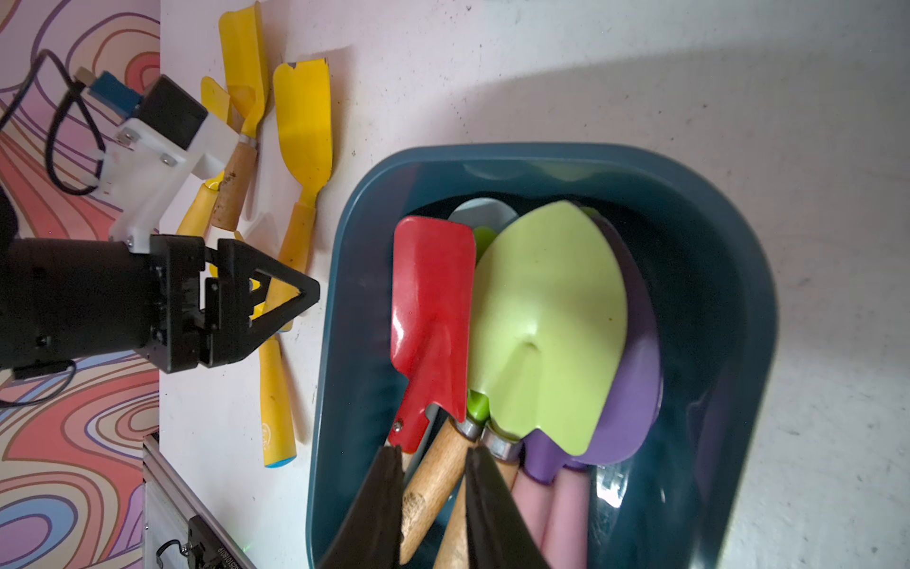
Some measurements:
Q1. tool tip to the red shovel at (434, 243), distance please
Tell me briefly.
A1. approx 9.4 cm

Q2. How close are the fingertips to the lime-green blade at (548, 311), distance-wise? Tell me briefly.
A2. 7.1 cm.

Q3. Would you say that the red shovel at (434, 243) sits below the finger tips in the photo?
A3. No.

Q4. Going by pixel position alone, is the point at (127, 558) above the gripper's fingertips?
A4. No.

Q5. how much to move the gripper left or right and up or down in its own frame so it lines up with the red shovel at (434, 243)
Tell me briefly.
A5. The gripper should go 0.4 cm left and 3.4 cm up.

